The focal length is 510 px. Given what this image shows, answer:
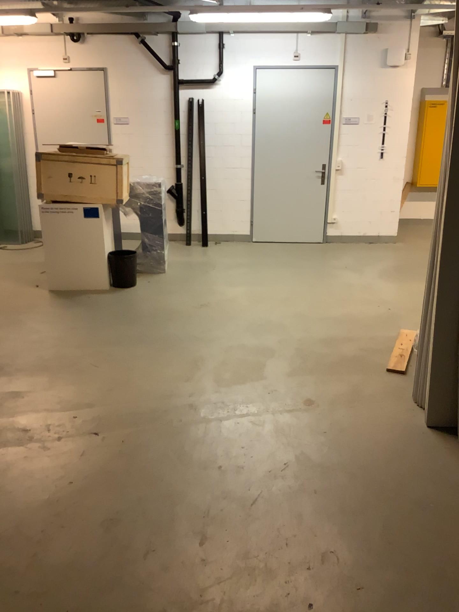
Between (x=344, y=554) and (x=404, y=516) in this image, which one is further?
(x=404, y=516)

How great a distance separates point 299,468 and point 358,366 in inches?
49.8

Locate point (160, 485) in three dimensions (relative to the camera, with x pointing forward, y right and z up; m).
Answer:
(2.41, -0.32, -0.88)

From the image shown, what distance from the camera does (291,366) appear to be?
11.8ft

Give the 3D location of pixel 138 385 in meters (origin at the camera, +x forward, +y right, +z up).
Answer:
(3.33, -0.58, -0.56)

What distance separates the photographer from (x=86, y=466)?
100 inches

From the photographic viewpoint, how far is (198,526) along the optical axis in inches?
85.3

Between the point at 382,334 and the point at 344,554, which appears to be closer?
the point at 344,554

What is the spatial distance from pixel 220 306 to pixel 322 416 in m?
2.00

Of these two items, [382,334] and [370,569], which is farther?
[382,334]

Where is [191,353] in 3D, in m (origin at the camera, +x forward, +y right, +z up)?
(3.78, -0.28, -0.40)

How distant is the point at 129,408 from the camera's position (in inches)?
120

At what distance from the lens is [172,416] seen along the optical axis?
298 cm

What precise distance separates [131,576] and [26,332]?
2.68 m

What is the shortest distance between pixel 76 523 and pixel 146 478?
38 cm

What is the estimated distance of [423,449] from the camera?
2674 mm

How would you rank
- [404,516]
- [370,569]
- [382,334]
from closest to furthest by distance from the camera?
[370,569] < [404,516] < [382,334]

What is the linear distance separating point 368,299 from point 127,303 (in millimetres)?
2330

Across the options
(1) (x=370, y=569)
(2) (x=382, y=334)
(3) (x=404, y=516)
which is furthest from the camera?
(2) (x=382, y=334)

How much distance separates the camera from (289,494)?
234 cm

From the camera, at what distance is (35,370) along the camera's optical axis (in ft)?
11.5

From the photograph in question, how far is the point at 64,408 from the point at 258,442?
1178 millimetres

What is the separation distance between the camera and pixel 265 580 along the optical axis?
1.90m
